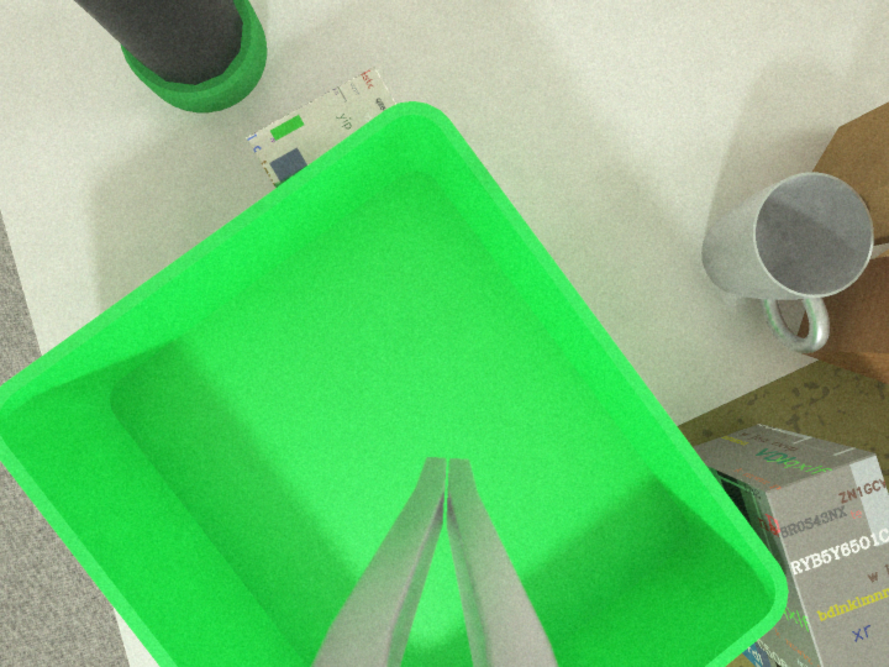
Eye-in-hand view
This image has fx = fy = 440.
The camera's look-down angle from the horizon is 87 deg.
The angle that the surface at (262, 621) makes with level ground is 89 deg.
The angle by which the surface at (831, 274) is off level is 87 deg.
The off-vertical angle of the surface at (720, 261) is 8 deg.
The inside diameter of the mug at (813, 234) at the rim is 7.2 centimetres.
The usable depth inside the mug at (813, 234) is 5.7 centimetres.
